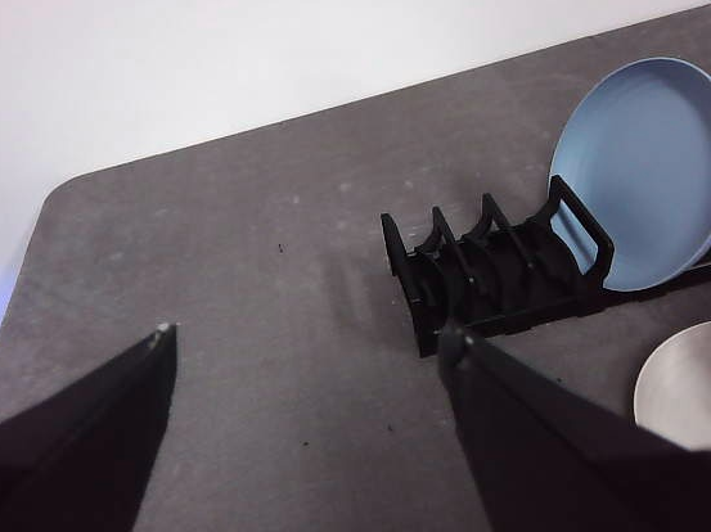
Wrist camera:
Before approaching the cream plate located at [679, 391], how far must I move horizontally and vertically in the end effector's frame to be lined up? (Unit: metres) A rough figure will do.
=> 0.29 m to the right, 0.21 m down
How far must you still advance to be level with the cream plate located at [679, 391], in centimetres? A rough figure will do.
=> 27 cm
